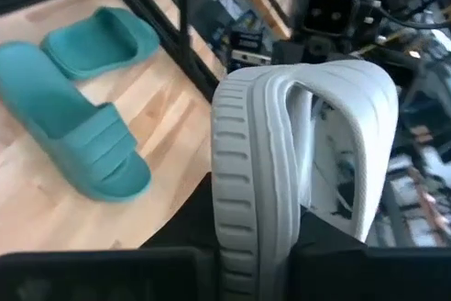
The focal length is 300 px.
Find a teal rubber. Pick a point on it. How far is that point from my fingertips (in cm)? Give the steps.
Where the fingertips would meet: at (241, 184), depth ≈ 10.9 cm
Teal rubber: at (78, 129), depth ≈ 36.2 cm
Forward = object depth - fingertip depth = 36.2 - 10.9 = 25.3 cm
Right of the fingertips ≈ -17.3 cm
Down from the fingertips ≈ -2.3 cm
Total distance = √(forward² + right² + down²) = √(25.3² + (-17.3)² + (-2.3)²) = 30.7 cm
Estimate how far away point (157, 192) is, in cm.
49.1
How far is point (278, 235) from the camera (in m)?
0.06
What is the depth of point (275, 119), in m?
0.07
